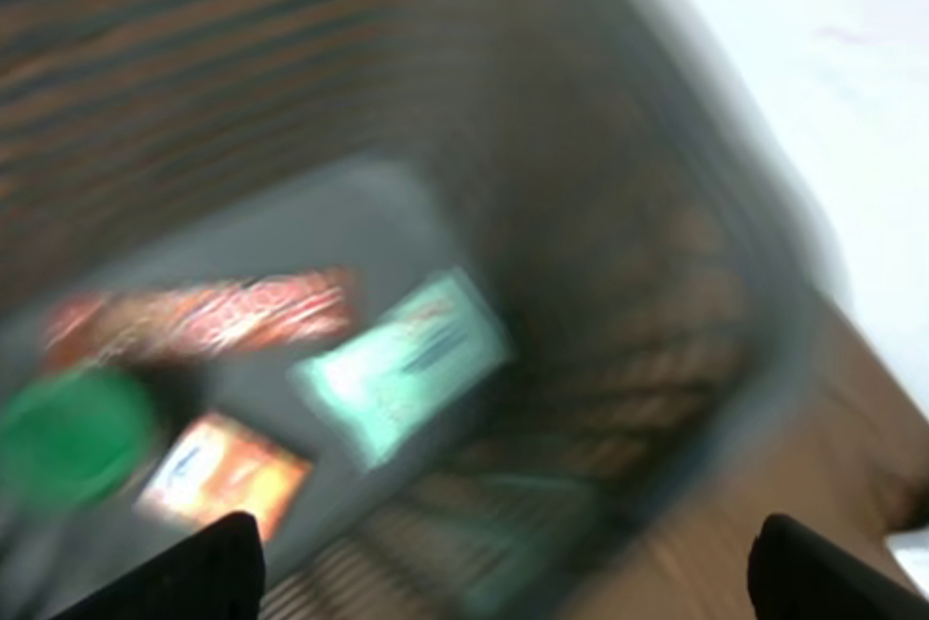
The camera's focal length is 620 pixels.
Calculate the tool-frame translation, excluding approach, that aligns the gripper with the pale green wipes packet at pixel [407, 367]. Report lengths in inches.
2.8 inches to the left, then 6.0 inches down
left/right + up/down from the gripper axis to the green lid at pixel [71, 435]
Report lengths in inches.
10.2 inches to the left, then 5.8 inches down
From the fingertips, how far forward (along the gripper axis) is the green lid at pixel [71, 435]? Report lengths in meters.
0.232 meters
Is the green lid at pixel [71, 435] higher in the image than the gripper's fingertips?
yes
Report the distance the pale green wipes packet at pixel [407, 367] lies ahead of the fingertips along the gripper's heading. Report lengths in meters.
0.327 meters
